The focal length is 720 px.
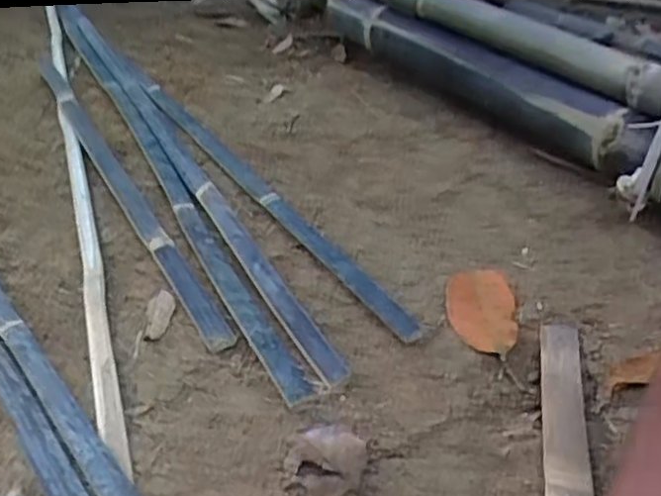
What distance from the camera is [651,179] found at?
741mm

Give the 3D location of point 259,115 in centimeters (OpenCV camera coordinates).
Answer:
(-11.9, -22.3, 121.5)

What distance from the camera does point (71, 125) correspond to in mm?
1223

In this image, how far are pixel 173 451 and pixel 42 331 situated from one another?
0.266 metres

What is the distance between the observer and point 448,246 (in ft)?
2.700

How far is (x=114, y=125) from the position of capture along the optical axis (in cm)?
119.8

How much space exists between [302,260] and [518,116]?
0.385 meters

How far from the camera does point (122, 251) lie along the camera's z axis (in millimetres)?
912

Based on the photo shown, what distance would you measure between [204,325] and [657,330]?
1.491ft

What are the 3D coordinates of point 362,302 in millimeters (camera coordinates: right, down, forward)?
(34, 57, 756)

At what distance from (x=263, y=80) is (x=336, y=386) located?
2.687 ft

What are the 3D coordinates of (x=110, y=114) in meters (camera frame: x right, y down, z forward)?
(-0.377, -0.229, 1.238)

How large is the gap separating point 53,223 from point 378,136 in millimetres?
473

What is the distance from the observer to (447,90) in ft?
3.777

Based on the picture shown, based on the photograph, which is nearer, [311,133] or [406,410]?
[406,410]

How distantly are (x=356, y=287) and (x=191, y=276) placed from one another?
0.194 m

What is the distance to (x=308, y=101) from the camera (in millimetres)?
1248

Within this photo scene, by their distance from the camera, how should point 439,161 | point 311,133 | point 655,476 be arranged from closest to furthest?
point 655,476
point 439,161
point 311,133

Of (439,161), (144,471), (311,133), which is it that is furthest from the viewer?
(311,133)

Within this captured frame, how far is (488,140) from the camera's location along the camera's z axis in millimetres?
1038

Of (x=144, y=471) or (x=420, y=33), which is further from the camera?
(x=420, y=33)

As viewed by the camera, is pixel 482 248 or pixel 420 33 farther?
pixel 420 33

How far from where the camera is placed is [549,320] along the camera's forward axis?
716 millimetres
